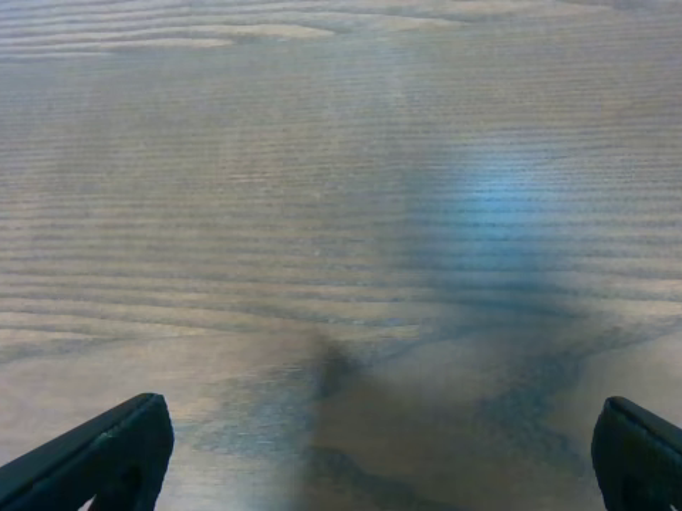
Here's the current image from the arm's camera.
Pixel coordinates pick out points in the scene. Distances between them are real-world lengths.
d(pixel [291, 280], pixel [137, 92])	16 cm
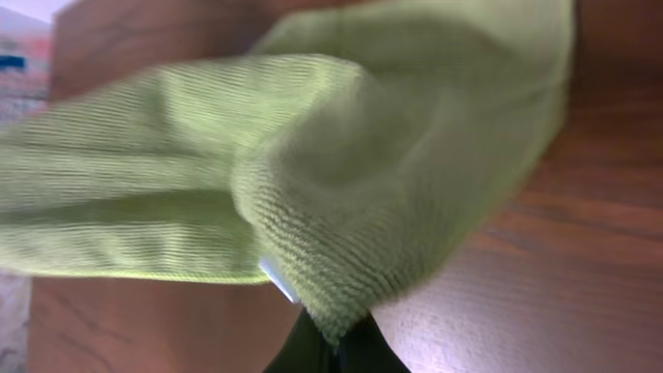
d(pixel [47, 310], pixel [52, 34])	54 cm
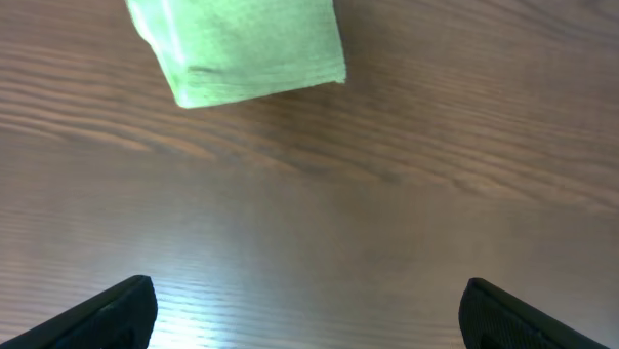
d(pixel [245, 206], pixel [585, 51])	43 cm
